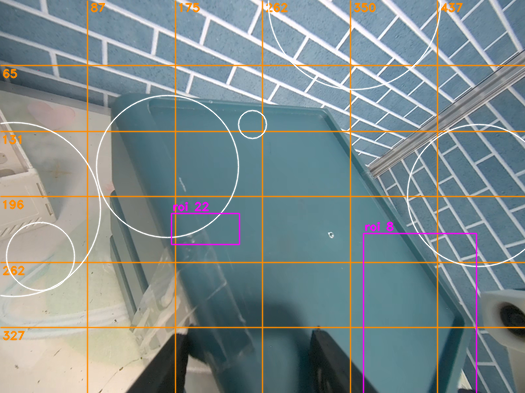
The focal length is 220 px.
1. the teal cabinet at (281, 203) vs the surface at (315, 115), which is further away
surface at (315, 115)
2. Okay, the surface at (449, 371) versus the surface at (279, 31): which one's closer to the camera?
surface at (449, 371)
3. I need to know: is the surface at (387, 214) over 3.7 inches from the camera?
yes
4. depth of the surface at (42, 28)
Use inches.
11.2
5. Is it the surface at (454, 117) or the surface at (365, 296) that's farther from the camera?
surface at (454, 117)
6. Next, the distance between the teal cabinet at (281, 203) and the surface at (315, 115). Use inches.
4.2
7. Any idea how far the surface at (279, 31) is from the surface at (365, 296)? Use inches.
14.5
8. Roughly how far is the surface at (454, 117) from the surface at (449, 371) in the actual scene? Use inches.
26.2
